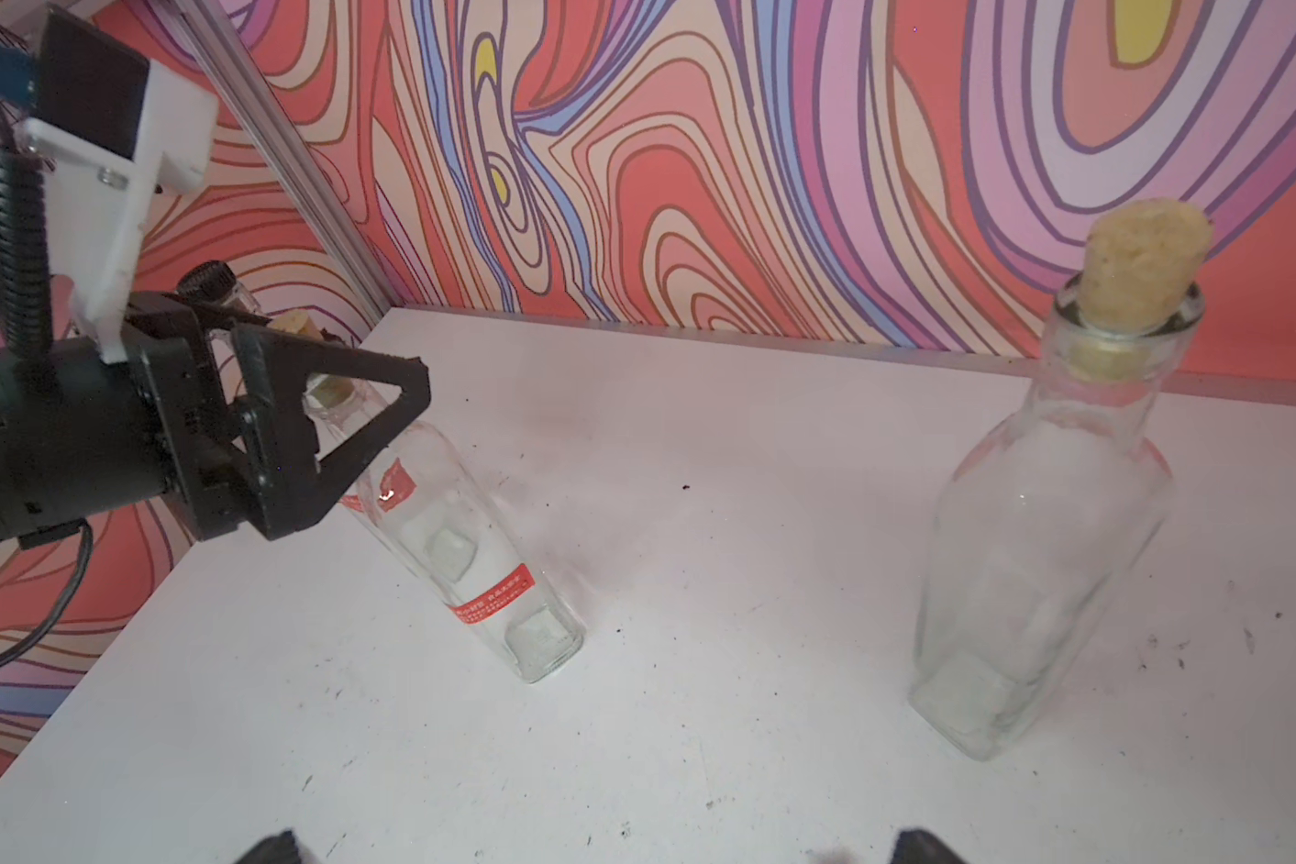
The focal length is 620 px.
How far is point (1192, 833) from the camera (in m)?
0.294
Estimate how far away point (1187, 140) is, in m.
0.357
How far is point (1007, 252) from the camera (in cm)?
44.5
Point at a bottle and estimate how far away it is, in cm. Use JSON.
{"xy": [1060, 492], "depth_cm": 19.0}
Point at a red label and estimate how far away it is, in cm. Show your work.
Pixel: (515, 583)
Edge pixels: (460, 619), (531, 574)
Size in pixels = sqrt((531 - 460)**2 + (619 - 574)**2) = 84 px
True size ~ 5.0 cm
Distance from the camera = focal length * true size / size in pixels = 620 * 5.0 / 84 = 36.9 cm
